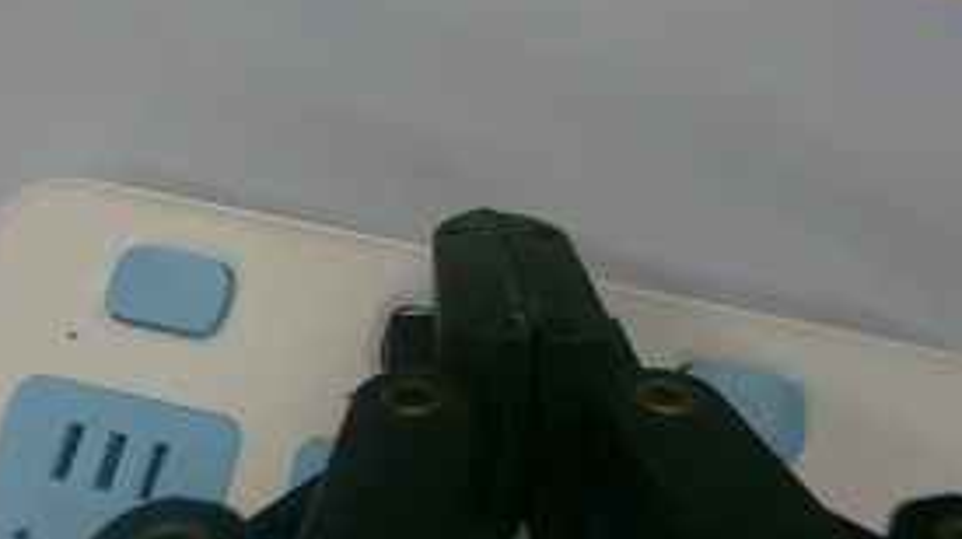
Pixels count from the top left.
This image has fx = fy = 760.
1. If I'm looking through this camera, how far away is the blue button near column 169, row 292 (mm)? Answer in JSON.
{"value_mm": 112}
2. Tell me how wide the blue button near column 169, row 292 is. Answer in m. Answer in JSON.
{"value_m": 0.012}
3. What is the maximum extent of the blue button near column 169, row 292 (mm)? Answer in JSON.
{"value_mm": 19}
